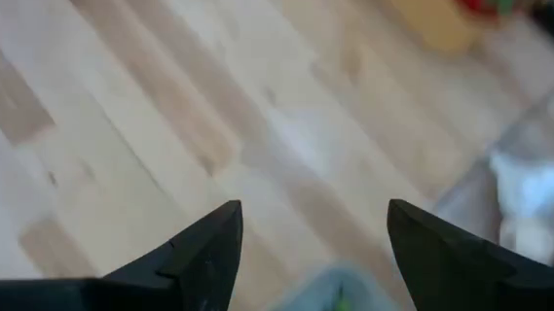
est. distance the surface at (x=38, y=195) to the surface at (x=301, y=299) ... 27.3 centimeters
the surface at (x=375, y=286) distance from viewpoint ... 29.5 centimeters
the surface at (x=496, y=114) depth estimate ... 33.8 centimeters
depth to the surface at (x=301, y=299) ... 29.1 centimeters
the surface at (x=38, y=195) distance to camera ... 31.0 centimeters
the surface at (x=247, y=202) observed depth ... 31.2 centimeters
measured distance the surface at (x=341, y=229) to the surface at (x=399, y=244) ... 21.8 centimeters
line length the surface at (x=247, y=202) to the surface at (x=496, y=114) ... 28.6 centimeters
